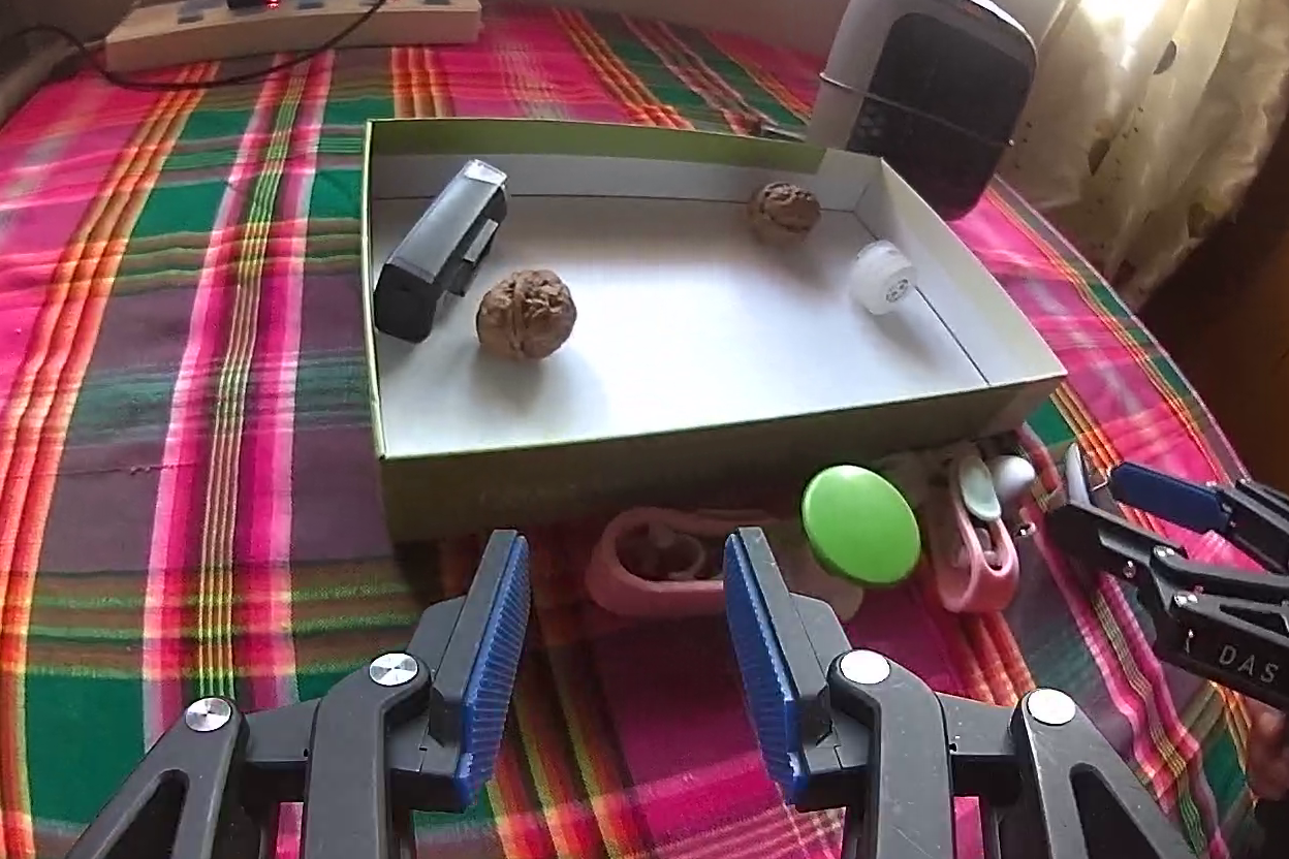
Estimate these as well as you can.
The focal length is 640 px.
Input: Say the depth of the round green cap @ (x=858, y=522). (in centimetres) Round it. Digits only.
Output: 14
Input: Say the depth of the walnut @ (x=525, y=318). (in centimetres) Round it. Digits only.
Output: 17
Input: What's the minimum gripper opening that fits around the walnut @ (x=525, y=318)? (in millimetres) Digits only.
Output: 28
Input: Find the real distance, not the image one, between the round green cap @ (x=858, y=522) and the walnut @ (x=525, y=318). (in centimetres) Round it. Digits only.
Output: 10
